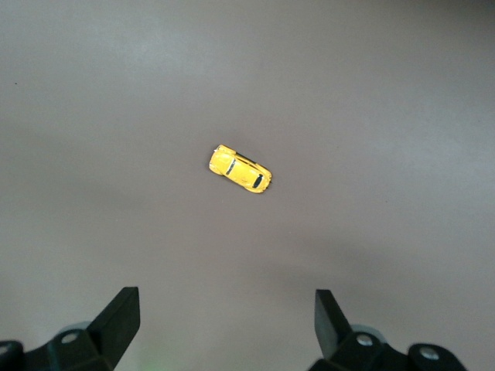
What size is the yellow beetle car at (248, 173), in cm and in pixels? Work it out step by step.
Physical size ~ 10.6 cm
Endpoints: (212, 155), (268, 184)
Size in the image = sqrt((268 - 212)**2 + (184 - 155)**2) = 63 px
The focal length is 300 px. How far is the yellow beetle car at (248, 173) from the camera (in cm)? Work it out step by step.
Depth = focal length * physical size / size in the image = 300 * 10.6 / 63 = 50.5 cm
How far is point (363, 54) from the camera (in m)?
0.482
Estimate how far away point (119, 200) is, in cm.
53.9
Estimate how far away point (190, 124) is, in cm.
51.3
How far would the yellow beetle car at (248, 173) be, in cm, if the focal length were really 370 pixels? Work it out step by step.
Depth = focal length * physical size / size in the image = 370 * 10.6 / 63 = 62.3 cm
